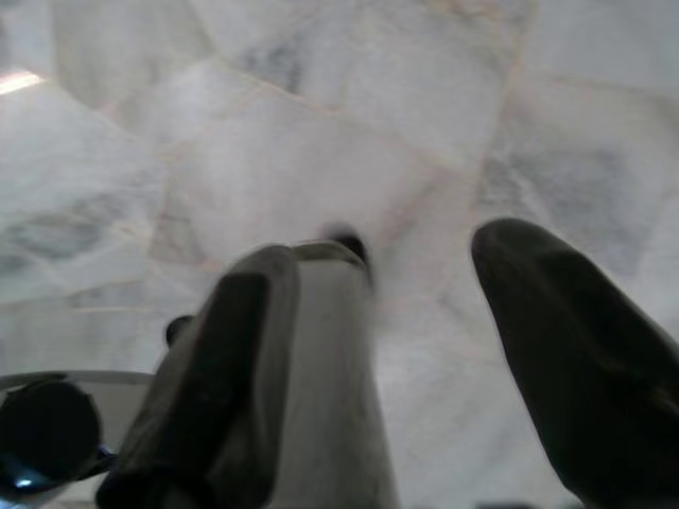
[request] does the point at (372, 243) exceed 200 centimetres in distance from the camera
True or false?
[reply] False
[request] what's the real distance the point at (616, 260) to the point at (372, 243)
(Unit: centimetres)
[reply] 35.6 centimetres
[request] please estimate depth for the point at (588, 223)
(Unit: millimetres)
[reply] 606 millimetres
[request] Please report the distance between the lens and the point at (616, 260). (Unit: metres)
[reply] 0.611 metres
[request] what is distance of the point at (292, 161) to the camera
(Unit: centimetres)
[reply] 62.0 centimetres
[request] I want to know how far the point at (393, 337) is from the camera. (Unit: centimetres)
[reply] 62.7 centimetres
